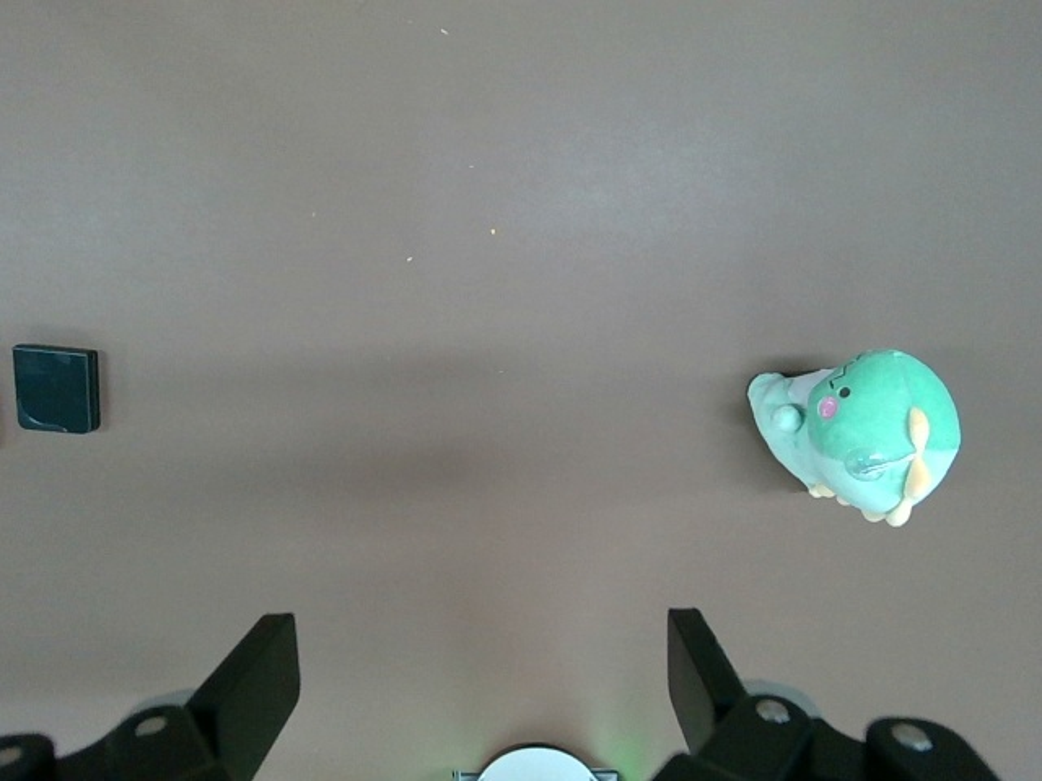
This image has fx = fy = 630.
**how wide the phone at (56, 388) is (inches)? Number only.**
3.1

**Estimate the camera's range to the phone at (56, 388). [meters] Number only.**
0.610

